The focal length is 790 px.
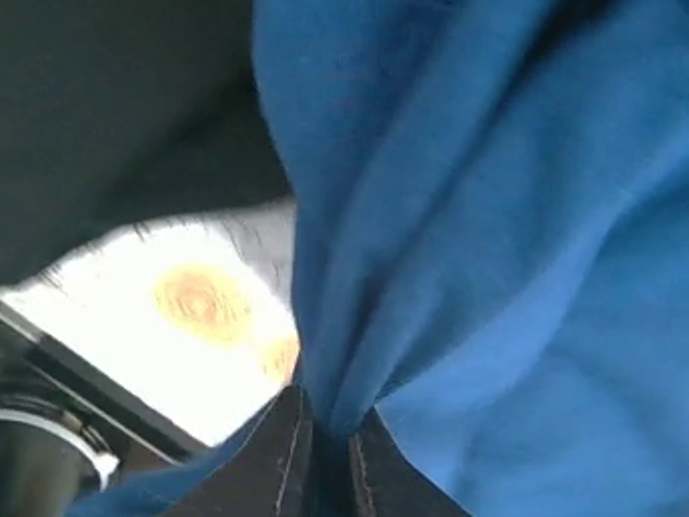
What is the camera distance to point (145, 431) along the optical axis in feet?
1.06

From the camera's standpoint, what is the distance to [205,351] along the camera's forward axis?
293mm

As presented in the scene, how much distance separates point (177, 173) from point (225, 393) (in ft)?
0.35

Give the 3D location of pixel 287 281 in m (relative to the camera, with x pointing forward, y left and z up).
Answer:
(0.271, 0.020, -0.008)

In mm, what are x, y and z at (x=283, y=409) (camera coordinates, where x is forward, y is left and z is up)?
(129, 10, -25)

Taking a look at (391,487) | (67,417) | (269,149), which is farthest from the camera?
(67,417)

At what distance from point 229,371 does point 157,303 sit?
3.9 cm

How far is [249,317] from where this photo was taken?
28.2 centimetres

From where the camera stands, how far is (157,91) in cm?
20.6

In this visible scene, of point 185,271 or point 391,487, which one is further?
point 185,271

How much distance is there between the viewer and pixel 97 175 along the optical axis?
0.731 feet

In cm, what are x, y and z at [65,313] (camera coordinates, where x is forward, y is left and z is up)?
(29.0, 10.4, -2.1)

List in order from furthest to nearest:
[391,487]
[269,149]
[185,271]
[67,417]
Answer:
[67,417]
[185,271]
[269,149]
[391,487]

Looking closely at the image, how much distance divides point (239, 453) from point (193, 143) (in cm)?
13.0

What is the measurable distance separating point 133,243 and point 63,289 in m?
0.04

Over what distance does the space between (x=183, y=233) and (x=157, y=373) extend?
0.07m

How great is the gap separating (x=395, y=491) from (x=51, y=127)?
165mm

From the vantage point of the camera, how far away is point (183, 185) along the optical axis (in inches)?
9.17

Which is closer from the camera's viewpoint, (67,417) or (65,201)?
(65,201)

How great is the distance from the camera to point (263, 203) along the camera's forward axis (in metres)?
0.23

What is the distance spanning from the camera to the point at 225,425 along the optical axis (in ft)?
1.03

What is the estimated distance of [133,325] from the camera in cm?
29.0
